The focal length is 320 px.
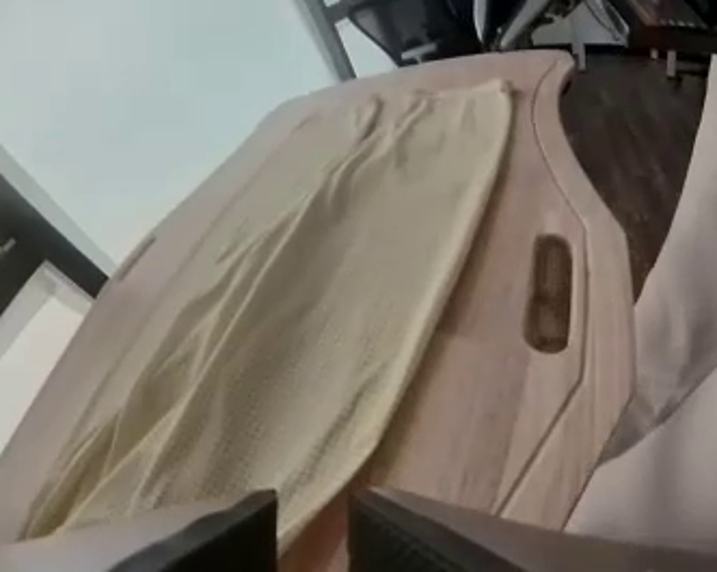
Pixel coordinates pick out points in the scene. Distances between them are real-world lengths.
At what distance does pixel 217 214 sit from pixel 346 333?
1.295 ft

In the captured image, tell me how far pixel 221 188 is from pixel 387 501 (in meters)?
0.655

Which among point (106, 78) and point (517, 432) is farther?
point (106, 78)

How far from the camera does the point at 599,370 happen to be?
18.8cm

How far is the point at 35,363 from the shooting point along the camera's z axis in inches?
23.54

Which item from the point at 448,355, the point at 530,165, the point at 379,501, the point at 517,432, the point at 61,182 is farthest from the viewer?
the point at 61,182

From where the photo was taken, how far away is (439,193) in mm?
354

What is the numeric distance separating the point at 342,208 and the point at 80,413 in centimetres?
43.1

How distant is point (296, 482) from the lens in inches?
7.28

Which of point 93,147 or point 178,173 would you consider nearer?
point 93,147

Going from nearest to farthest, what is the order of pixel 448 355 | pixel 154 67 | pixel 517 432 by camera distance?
1. pixel 517 432
2. pixel 448 355
3. pixel 154 67

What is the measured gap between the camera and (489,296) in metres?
0.251

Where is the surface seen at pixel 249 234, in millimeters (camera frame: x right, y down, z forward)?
(-147, -74, 429)

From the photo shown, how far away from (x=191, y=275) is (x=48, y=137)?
0.743 meters

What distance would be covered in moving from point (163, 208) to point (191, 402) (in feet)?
3.111

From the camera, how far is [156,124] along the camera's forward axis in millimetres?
896

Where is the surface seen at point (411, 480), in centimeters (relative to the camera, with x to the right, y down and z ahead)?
(3.5, 11.6, 17.6)

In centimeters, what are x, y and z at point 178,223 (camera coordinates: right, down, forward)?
(-35.0, -13.3, 58.2)

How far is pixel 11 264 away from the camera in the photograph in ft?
1.714

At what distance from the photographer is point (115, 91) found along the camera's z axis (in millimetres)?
766

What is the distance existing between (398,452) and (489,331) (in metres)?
0.108

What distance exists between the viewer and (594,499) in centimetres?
13.9

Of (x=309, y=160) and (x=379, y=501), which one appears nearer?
(x=379, y=501)
